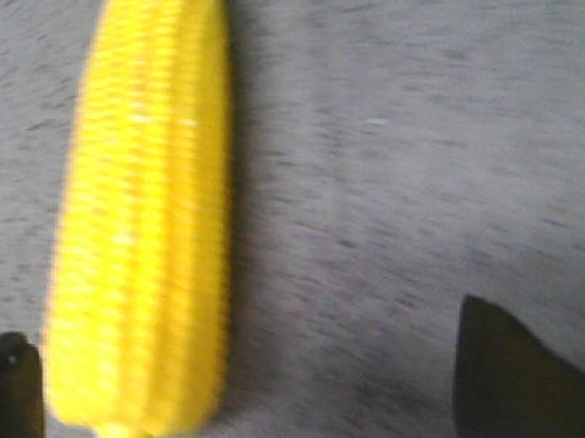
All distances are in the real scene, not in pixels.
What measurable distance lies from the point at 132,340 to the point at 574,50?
0.175m

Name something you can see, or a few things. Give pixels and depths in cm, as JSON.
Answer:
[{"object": "corn", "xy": [144, 186], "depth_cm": 19.6}]

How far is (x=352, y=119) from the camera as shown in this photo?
24.9 cm

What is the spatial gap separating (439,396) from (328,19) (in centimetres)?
13.7

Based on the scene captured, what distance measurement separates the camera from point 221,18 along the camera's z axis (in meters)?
0.243

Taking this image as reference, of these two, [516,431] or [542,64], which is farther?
[542,64]

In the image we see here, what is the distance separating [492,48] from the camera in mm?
252

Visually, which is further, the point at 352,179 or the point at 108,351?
the point at 352,179

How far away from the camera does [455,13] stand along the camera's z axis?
259 mm

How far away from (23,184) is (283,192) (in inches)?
3.77

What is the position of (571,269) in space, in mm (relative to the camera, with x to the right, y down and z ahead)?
(84, 15, 225)

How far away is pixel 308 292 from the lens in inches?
9.09

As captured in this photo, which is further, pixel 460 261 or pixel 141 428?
pixel 460 261

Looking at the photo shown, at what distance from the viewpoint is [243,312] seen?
23.1 cm

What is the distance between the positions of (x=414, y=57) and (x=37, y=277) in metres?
0.153

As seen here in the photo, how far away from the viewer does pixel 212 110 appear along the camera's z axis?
220 mm

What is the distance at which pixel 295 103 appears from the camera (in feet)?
0.832

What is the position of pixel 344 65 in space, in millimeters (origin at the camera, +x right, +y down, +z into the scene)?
(19, -55, 256)
